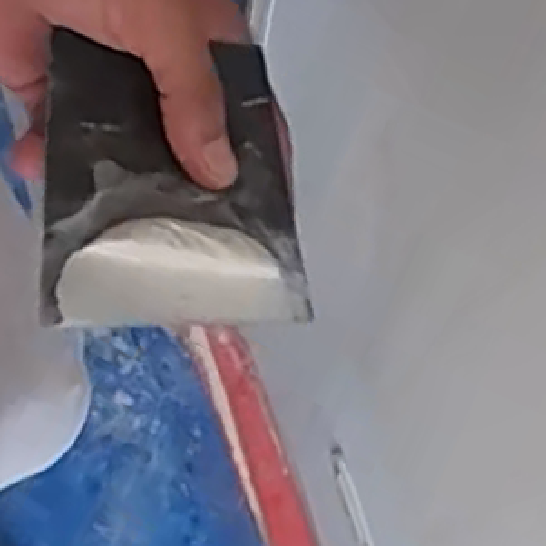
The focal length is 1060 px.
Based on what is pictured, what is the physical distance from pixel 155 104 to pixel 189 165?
0.023 m

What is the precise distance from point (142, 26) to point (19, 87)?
0.066 metres

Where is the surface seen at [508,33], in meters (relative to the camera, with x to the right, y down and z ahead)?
(0.118, -0.121, 0.544)

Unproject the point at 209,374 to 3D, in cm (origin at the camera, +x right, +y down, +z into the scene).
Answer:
(-8.8, 13.8, 145.4)

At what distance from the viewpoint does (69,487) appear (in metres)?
1.424

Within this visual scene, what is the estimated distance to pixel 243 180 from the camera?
36.4cm

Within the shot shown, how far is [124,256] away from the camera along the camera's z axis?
13.10 inches

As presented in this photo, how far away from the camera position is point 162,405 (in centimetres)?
145.1

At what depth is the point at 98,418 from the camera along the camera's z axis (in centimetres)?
144.7

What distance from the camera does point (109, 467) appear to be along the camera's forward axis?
4.700ft

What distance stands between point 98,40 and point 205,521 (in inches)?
45.18

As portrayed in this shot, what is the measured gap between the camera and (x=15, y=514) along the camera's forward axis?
4.613 ft

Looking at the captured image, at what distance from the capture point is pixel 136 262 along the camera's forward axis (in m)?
0.334

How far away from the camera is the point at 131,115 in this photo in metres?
0.349

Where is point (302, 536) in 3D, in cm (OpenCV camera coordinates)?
(3.6, 33.9, 139.5)

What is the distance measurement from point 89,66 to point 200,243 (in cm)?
7.0
